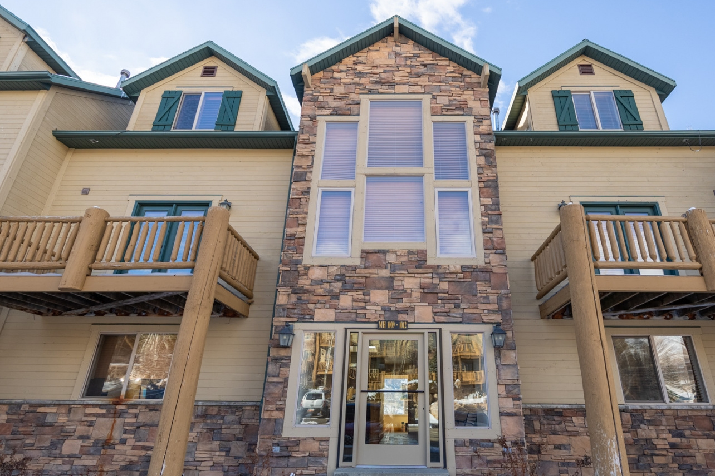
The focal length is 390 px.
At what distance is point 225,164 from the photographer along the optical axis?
32.2 feet

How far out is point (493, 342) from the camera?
6.38 meters

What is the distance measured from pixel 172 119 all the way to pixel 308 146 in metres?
4.14

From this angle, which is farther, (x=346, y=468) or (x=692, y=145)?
(x=692, y=145)

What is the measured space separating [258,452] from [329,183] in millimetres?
5094

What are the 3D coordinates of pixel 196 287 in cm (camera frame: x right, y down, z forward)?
(-238, 77, 618)

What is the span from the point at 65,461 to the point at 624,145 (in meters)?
13.3

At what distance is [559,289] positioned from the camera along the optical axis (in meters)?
6.53

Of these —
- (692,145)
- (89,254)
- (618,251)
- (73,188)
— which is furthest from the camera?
(73,188)

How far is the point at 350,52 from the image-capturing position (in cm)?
971

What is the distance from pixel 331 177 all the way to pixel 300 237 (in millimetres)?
1510

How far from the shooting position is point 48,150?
9.93 m

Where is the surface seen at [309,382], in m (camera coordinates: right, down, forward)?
(-0.77, 2.51, 6.72)

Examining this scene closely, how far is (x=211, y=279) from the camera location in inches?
248

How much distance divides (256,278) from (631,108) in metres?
9.92

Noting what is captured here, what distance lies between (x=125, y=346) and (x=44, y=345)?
1.51 meters

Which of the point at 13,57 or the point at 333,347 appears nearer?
the point at 333,347

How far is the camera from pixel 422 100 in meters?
8.85

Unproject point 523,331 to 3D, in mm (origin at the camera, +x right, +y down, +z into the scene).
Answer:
(3310, 1841, 7203)

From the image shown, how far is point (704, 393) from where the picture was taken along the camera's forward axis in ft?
21.0

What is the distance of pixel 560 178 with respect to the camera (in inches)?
336

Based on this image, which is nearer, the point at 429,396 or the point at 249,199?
the point at 429,396

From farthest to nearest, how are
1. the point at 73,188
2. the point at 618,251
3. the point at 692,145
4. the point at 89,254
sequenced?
the point at 73,188 > the point at 692,145 > the point at 89,254 > the point at 618,251
